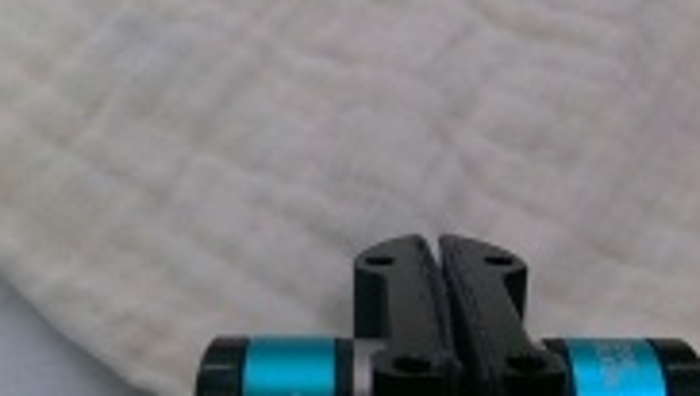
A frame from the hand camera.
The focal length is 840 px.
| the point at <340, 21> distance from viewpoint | 14.2 centimeters |
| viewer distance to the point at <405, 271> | 9.2 centimeters |
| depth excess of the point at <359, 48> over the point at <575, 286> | 2.2 centimeters |
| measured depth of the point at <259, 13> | 14.2 centimeters |
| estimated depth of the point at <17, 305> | 11.3 centimeters |
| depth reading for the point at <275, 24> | 14.1 centimeters |
